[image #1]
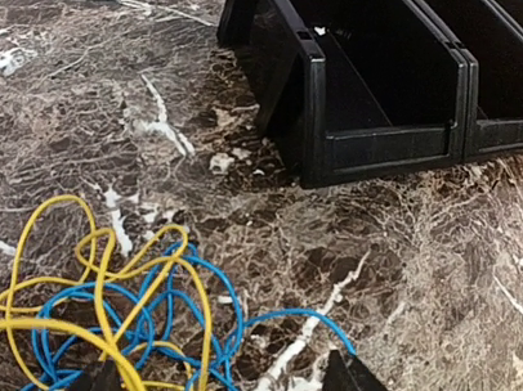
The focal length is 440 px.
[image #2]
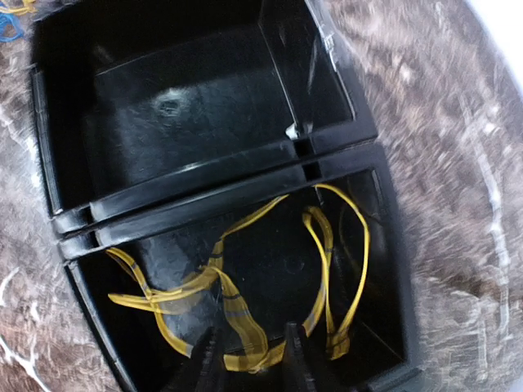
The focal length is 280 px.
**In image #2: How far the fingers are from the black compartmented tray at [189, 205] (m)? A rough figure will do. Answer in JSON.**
{"result_m": 0.05}

